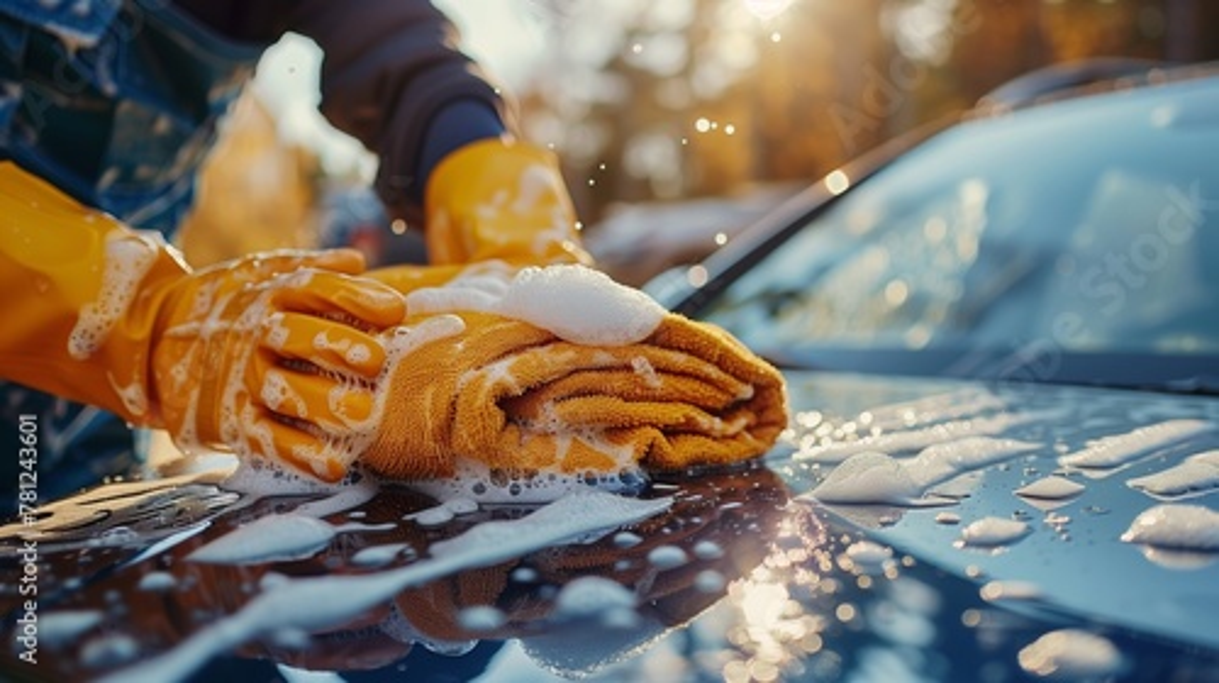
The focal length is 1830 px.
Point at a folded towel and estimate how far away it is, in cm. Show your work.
Position in the image: (566, 384)
Endpoints: (391, 379), (781, 389)
Size in pixels = √((781 − 391)² + (389 − 379)²) = 390 px
Physical size ≈ 22.0 cm
Distance = focal length × physical size / size in pixels = 1830 × 22.0 / 390 = 103.2 cm
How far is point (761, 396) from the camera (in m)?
1.110
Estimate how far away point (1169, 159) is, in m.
1.397
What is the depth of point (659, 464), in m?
1.050
